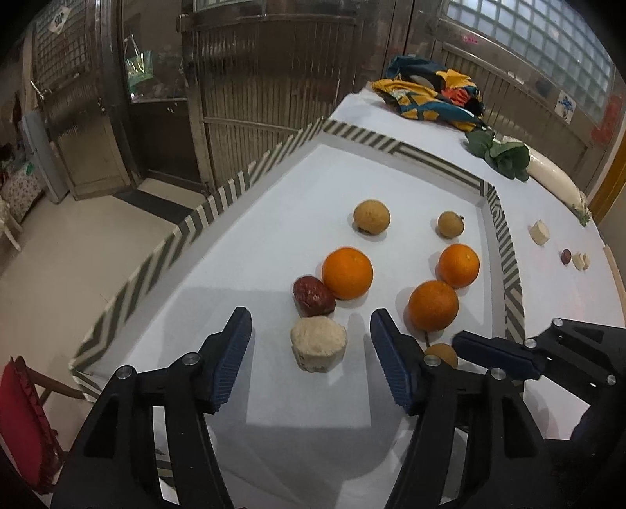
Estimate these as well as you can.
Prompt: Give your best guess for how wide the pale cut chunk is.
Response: 27 millimetres

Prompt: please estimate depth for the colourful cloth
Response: 388 millimetres

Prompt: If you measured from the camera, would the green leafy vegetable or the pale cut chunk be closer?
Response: the pale cut chunk

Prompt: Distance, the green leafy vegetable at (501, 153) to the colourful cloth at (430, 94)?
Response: 201 millimetres

